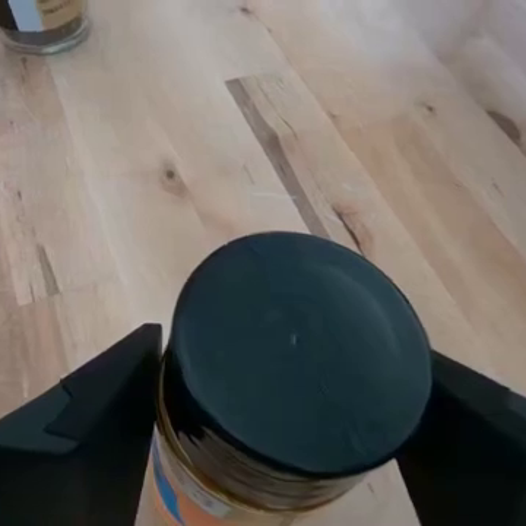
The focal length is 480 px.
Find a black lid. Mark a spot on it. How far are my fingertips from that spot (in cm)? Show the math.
Where the fingertips would meet: at (272, 347), depth ≈ 10.9 cm
Black lid: at (300, 342), depth ≈ 7.5 cm
Forward = object depth − fingertip depth = 7.5 − 10.9 = -3.4 cm
Right of the fingertips ≈ 0.1 cm
Down from the fingertips ≈ -0.7 cm
Straight-line distance = √(forward² + right² + down²) = √((-3.4)² + 0.1² + (-0.7)²) = 3.5 cm
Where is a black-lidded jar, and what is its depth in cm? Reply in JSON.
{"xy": [43, 27], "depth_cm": 26.3}
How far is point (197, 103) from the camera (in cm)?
26.4
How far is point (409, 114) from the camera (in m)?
0.265
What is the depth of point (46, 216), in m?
0.224
